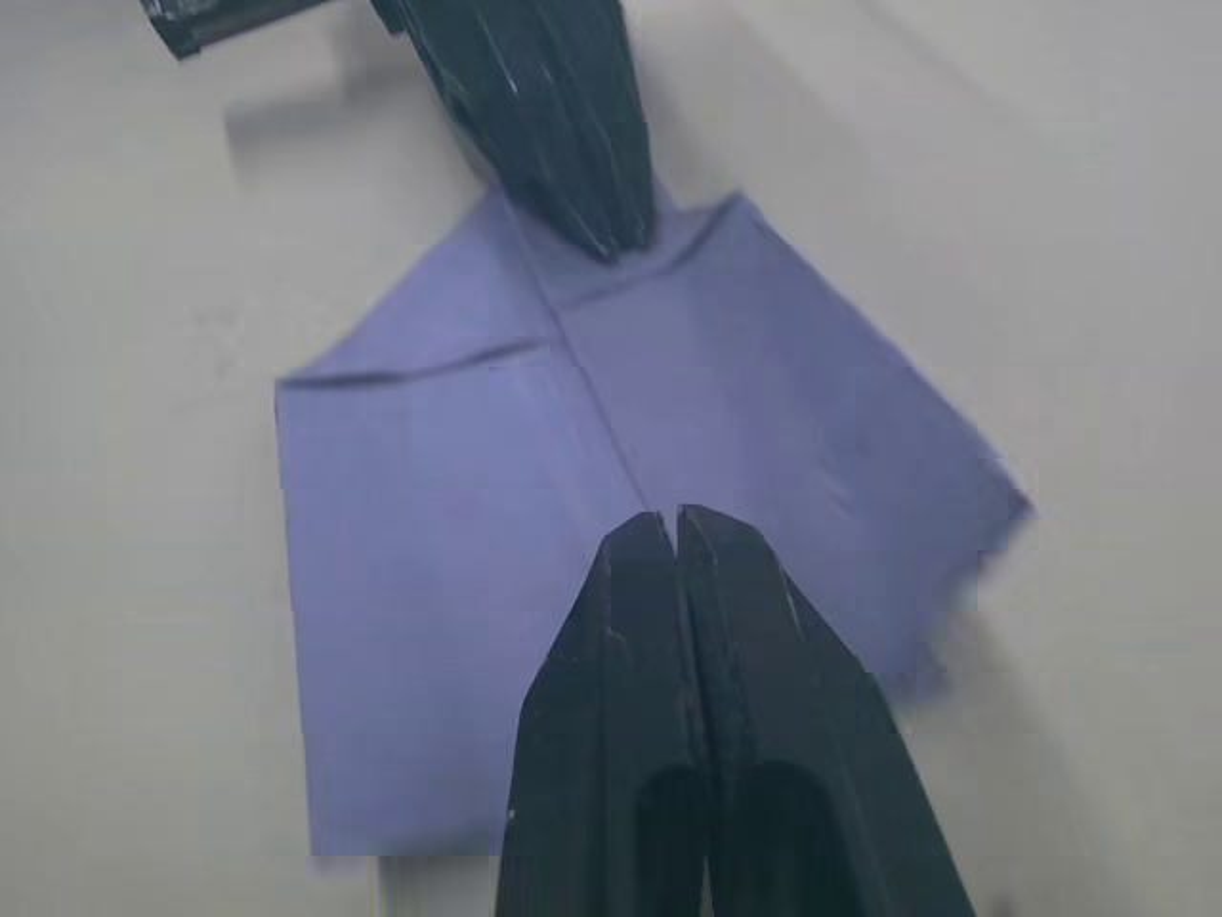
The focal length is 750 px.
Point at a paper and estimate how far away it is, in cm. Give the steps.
Pixel: (531, 392)
Edge pixels: (294, 607), (892, 349)
Size in pixels = √((892 − 294)² + (607 − 349)²) = 651 px
Actual size ≈ 9.9 cm
Depth = focal length × actual size / size in pixels = 750 × 9.9 / 651 = 11.4 cm
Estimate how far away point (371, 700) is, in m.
0.093
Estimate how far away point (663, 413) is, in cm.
12.0
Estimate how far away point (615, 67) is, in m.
0.136
